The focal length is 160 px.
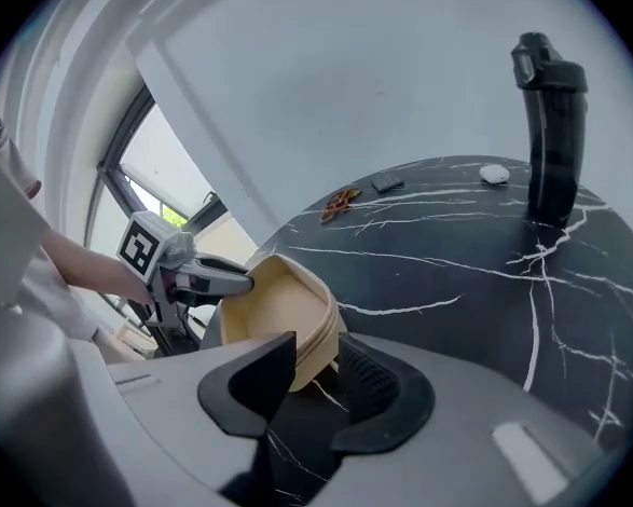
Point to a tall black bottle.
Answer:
(552, 127)

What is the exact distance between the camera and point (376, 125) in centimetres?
43.0

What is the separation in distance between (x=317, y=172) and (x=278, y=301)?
1.537ft

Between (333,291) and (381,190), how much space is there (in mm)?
291

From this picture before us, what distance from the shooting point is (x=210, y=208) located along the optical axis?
0.860 m

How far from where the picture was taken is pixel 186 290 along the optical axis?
0.649ft

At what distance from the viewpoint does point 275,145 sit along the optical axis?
473mm

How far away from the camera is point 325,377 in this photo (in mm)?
133

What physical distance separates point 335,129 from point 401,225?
1.345 ft

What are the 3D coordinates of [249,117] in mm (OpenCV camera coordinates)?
(-214, -439, 412)

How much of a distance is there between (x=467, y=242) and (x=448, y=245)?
2.6 centimetres

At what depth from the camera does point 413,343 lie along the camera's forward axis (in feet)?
0.395

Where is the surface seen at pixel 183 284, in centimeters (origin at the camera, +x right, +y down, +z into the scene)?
(-18.7, 4.3, 19.0)

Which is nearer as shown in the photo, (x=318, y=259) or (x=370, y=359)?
(x=370, y=359)

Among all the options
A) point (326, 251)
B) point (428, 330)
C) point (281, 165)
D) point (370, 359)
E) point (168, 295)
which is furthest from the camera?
point (281, 165)

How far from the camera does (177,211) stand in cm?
114.7

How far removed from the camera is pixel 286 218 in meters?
0.629

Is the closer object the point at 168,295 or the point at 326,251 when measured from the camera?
the point at 168,295
